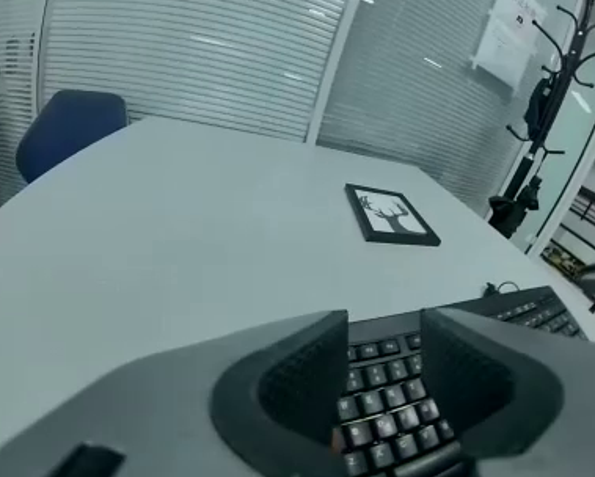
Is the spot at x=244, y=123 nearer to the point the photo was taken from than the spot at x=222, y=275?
no
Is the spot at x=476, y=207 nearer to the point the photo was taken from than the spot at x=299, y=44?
no
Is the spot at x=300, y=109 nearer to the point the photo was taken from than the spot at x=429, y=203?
no
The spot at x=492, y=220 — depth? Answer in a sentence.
The camera is separated from the spot at x=492, y=220 by 29.0 inches.
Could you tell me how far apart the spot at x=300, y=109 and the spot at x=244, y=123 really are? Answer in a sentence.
The spot at x=300, y=109 and the spot at x=244, y=123 sit about 7.6 inches from each other.
